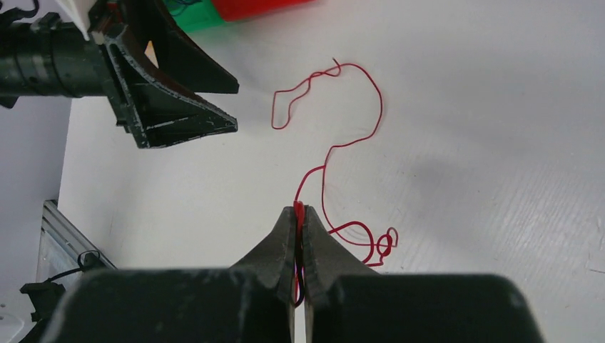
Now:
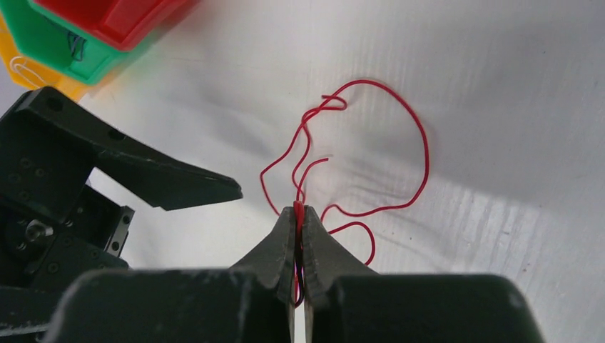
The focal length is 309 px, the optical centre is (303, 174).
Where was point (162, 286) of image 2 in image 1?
on the gripper
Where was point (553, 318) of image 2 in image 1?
[489, 219]
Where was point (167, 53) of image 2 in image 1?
[251, 34]
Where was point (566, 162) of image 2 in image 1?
[507, 131]
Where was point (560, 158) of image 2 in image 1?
[504, 128]
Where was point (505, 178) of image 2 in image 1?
[477, 138]
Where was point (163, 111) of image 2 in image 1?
hidden
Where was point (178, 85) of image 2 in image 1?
[251, 57]
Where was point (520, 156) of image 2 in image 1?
[486, 126]
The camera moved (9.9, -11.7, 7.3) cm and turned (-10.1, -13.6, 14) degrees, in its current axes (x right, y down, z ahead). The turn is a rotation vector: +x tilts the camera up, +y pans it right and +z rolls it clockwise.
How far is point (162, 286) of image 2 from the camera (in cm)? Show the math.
In image 1: it moves with the camera, so can't triangulate
Estimated depth ~ 3.2 cm
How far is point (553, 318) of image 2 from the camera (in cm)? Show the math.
In image 1: (489, 219)
Lens distortion: small
Corrected for the turn = (489, 219) rotated by (10.1, 13.6, -14) degrees = (608, 102)
Shift in y = 102 - 318 = -216 px
Pixels from centre = 102 - 174 = -72 px
Depth = (focal length * move down - pixels from centre * move ahead) / shift = (309 * (-11.7) - (-72) * 7.3) / (-216) = (-3615.3 - (-525.6)) / (-216) = -3089.7 / (-216) = 14.3 cm
